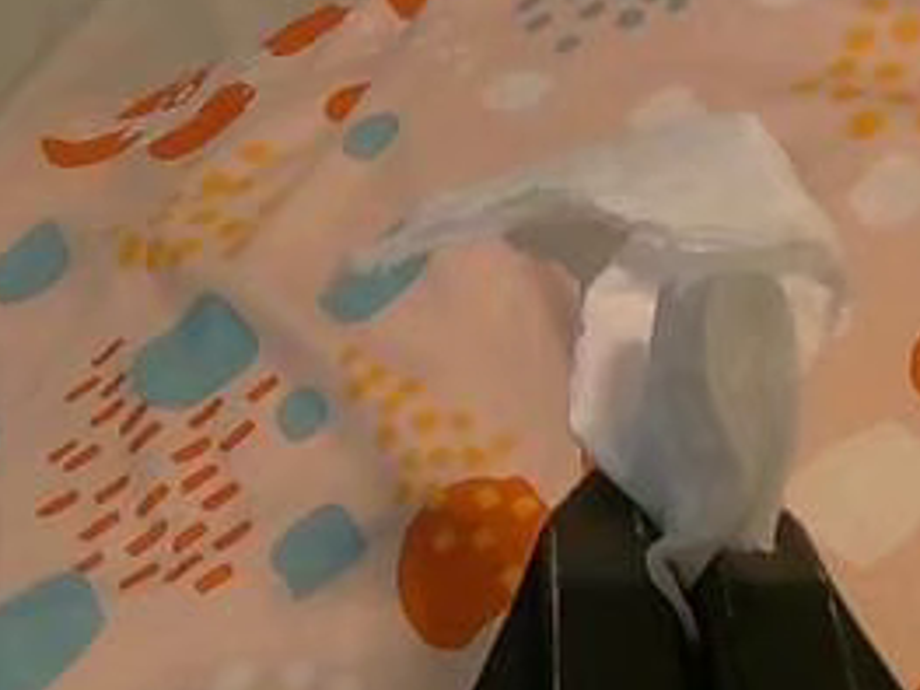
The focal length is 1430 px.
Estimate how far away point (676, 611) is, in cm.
8.6
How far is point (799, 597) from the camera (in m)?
0.085
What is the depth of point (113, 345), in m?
0.328
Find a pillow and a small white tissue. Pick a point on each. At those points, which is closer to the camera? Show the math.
Pillow: pixel (43, 583), depth ≈ 29.0 cm
Small white tissue: pixel (697, 380), depth ≈ 9.2 cm
Comparison: 9.2 < 29.0
Closer: small white tissue
